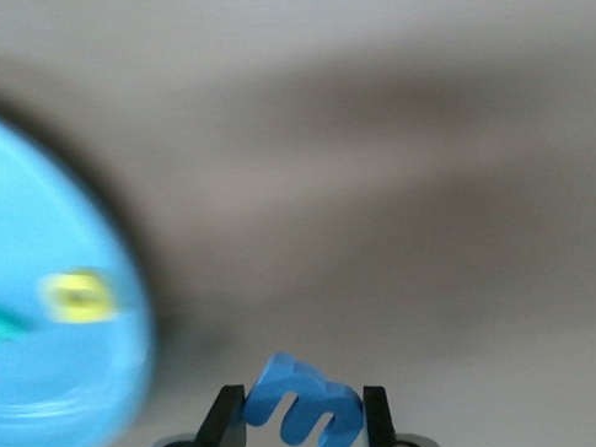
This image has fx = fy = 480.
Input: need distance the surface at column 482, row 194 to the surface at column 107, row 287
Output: 16.4 cm.
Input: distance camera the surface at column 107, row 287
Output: 21.5 cm.
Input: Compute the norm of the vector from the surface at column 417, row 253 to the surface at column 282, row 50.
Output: 9.5 cm.
